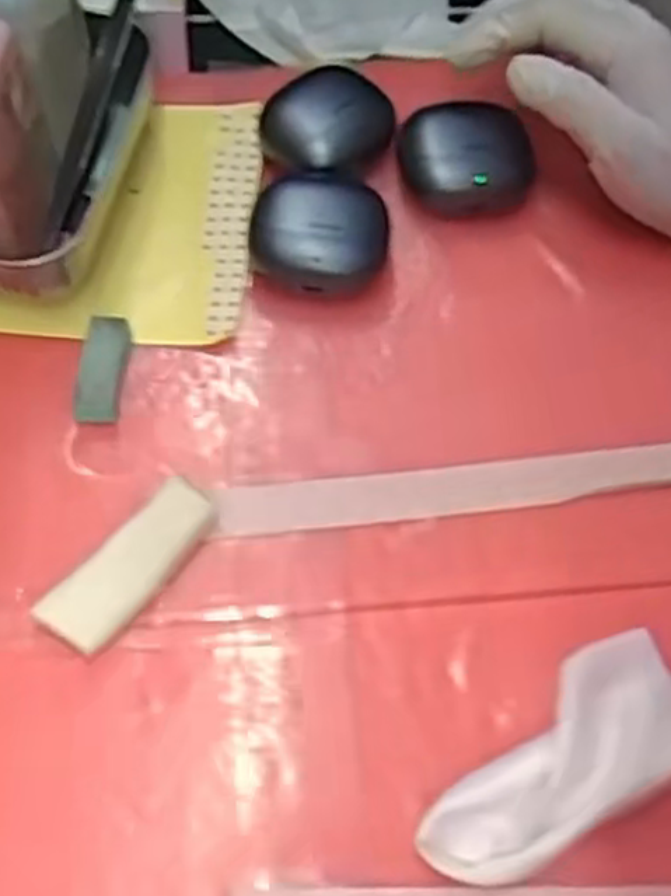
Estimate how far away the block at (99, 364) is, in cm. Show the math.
Edge pixels: (112, 316), (90, 425)
Actual size ≈ 4.2 cm
Size in the image = sqrt((112 - 90)^2 + (425 - 316)^2) = 111 px
Focal length ≈ 1070 px
Depth = focal length * actual size / size in the image = 1070 * 4.2 / 111 = 40.5 cm
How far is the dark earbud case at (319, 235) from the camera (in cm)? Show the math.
Edge pixels: (248, 235), (389, 235)
Actual size ≈ 5.7 cm
Size in the image = 389 - 248 = 141 px
Depth = focal length * actual size / size in the image = 1070 * 5.7 / 141 = 43.3 cm
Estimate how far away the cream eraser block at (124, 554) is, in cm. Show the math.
Edge pixels: (56, 637), (207, 495)
Actual size ≈ 7.3 cm
Size in the image = sqrt((207 - 56)^2 + (637 - 495)^2) = 207 px
Depth = focal length * actual size / size in the image = 1070 * 7.3 / 207 = 37.7 cm
